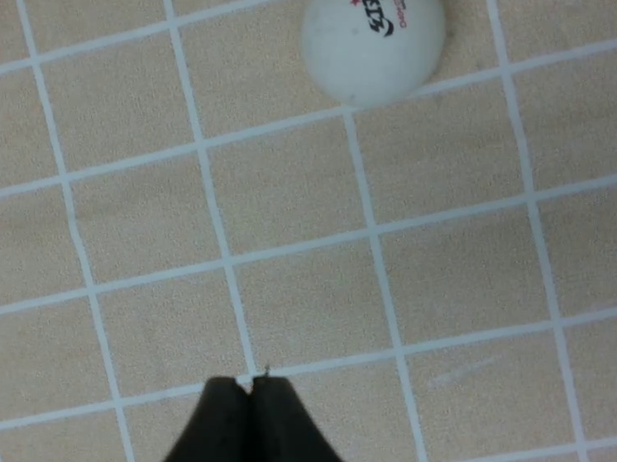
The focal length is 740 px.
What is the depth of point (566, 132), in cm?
22.4
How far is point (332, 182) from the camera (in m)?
0.235
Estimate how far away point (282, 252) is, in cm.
23.9
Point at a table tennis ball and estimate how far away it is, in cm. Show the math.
Pixel: (374, 18)
Edge pixels: (302, 33), (444, 33)
Apparent size = 444 − 302 = 142 px
Real size ≈ 3.8 cm
Depth = focal length × real size ÷ apparent size = 740 × 3.8 ÷ 142 = 19.8 cm
